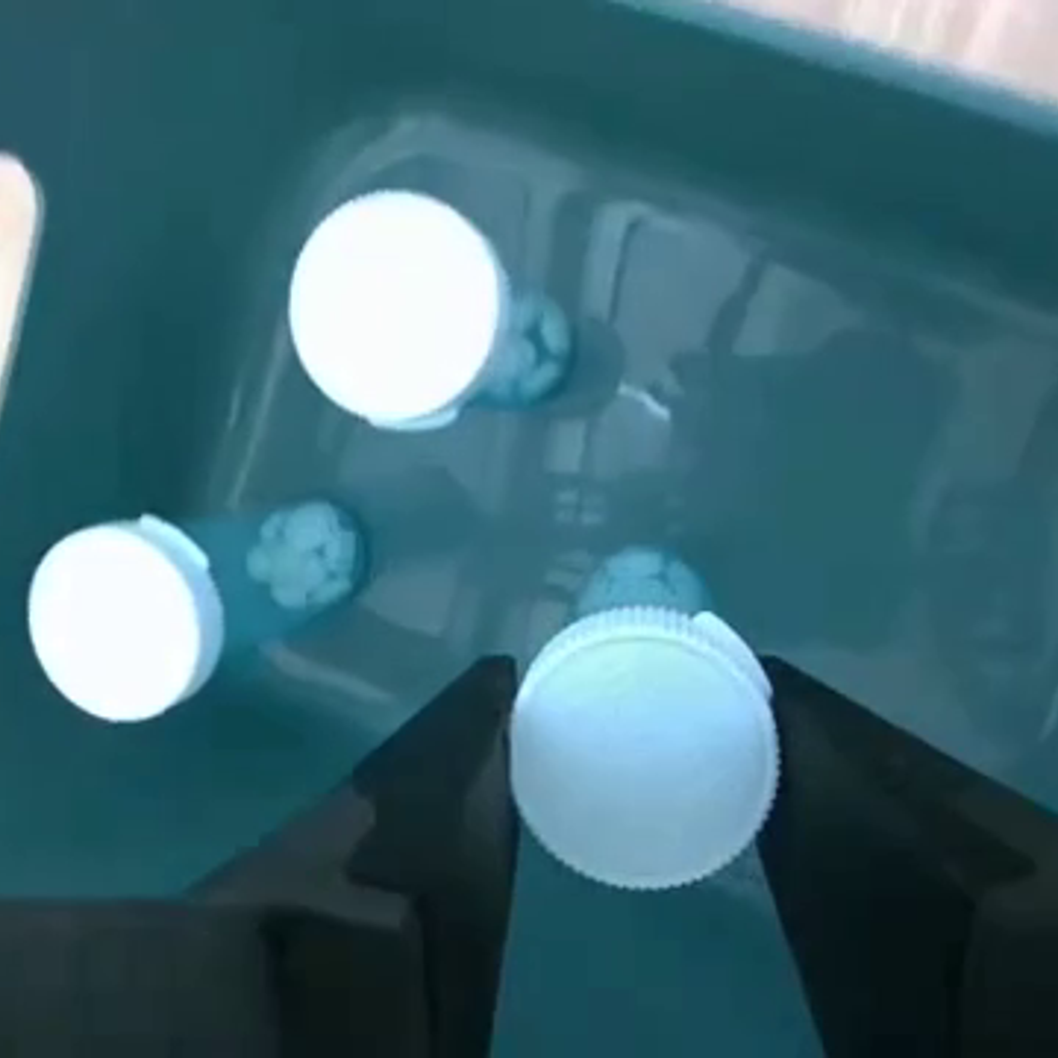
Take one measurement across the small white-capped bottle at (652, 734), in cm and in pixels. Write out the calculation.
True size ≈ 2.6 cm
Edges: (539, 654), (767, 816)
Size in pixels = √((767 − 539)² + (816 − 654)²) = 280 px
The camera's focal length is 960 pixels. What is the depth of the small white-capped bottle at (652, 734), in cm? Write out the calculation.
Distance = focal length × true size ÷ size in pixels = 960 × 2.6 ÷ 280 = 8.9 cm
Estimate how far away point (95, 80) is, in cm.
12.6
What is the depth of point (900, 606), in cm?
16.6
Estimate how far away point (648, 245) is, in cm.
16.5
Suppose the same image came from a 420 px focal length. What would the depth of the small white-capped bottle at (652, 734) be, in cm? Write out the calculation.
Distance = focal length × true size ÷ size in pixels = 420 × 2.6 ÷ 280 = 3.9 cm
